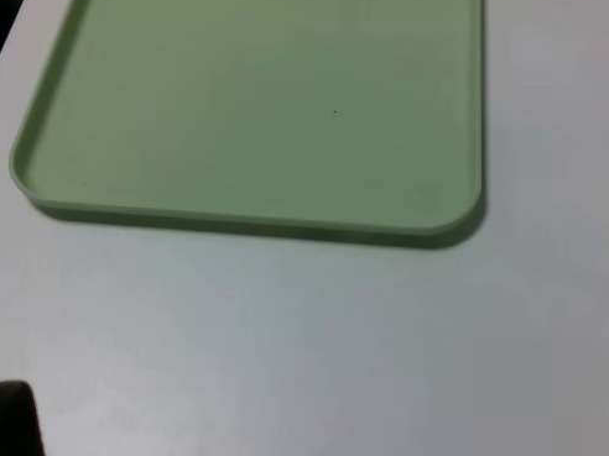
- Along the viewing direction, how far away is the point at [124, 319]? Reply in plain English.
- I'd say 383 mm.
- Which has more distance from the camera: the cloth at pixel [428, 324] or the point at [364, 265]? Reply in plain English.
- I can't see the cloth here.
